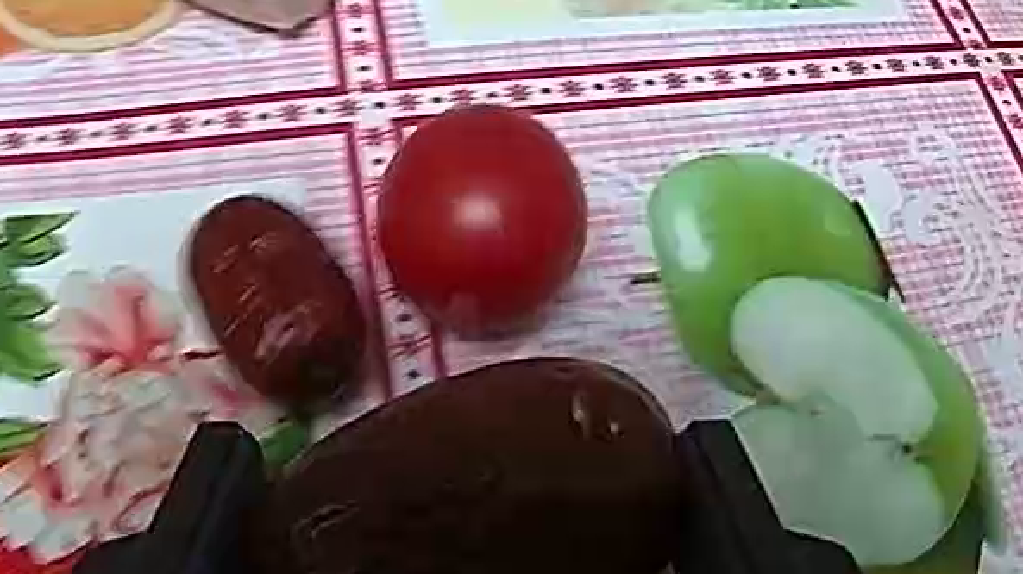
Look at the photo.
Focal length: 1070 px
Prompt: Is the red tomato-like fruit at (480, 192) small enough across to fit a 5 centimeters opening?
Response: yes

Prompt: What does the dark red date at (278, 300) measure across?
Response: roughly 1.9 centimeters

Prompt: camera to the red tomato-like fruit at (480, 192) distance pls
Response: roughly 14.1 centimeters

